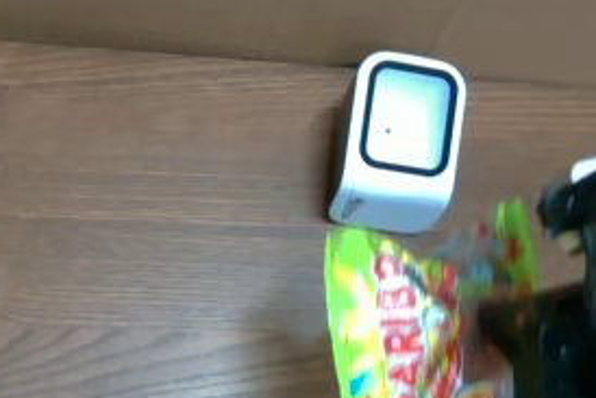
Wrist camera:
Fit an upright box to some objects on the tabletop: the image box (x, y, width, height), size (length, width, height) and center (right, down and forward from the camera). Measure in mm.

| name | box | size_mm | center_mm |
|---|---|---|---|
| white cube | [328, 52, 140, 181] | [114, 93, 89] | [73, -37, 594] |

